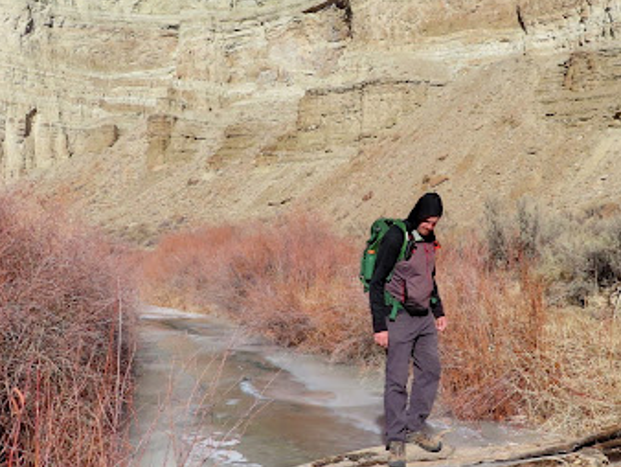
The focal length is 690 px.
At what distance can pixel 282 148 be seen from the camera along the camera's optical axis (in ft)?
113

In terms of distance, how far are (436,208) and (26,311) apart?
2.42 meters

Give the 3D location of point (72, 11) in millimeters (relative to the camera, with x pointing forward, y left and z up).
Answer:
(47222, 14584, 13724)

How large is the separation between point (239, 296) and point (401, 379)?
8971mm

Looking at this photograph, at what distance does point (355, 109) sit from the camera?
3238cm

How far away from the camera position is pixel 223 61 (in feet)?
144

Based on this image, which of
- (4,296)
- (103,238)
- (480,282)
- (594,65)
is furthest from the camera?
(594,65)

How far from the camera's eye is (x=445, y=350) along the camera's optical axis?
6.14 meters

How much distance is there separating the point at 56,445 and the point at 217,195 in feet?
108

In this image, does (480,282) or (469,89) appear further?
(469,89)

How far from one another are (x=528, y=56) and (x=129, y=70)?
87.9ft

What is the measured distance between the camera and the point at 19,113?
43.3 m

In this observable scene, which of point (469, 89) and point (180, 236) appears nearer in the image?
point (180, 236)

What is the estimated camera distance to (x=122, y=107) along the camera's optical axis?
150 ft

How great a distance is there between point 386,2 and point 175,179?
554 inches

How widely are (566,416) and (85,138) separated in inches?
1679

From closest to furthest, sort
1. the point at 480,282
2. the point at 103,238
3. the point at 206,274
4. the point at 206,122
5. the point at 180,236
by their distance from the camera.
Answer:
the point at 480,282 → the point at 103,238 → the point at 206,274 → the point at 180,236 → the point at 206,122

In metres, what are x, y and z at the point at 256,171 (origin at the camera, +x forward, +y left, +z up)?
(34.72, 2.50, 2.94)

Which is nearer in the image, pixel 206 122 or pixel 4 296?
pixel 4 296

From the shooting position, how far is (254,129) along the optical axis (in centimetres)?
3815

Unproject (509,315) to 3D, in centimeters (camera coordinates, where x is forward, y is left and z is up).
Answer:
(586, -174, -71)

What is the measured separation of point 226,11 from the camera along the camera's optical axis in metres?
45.4

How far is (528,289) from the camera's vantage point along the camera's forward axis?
578cm
